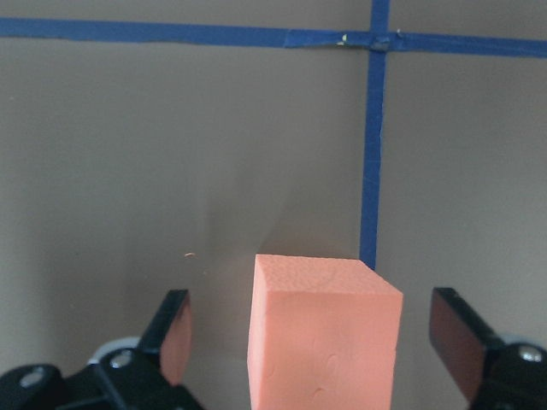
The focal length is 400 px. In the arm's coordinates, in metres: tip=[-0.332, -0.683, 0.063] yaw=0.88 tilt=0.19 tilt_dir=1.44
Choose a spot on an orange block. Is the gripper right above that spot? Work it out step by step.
Orange block: at (326, 315)
Where the gripper would land: (309, 300)
Offset right in the image: about 0.007 m
Offset up in the image: about -0.006 m
Image right, in the arm's axes = (cos(yaw), sin(yaw)) = (cos(0.88), sin(0.88)) = (0.637, 0.771)
Image up, in the arm's axes = (-sin(yaw), cos(yaw)) = (-0.771, 0.637)
Move = offset right * image right + offset up * image up = 0.007 * (0.637, 0.771) + (-0.006) * (-0.771, 0.637) = (0.009, 0.002) m
New position = tip + move = (-0.332, -0.683) + (0.009, 0.002) = (-0.323, -0.681) m
Length of the move = sqrt(0.009^2 + 0.002^2) = 0.009 m
Lined up (within 0.02 m)? 0.009 < 0.02, so yes
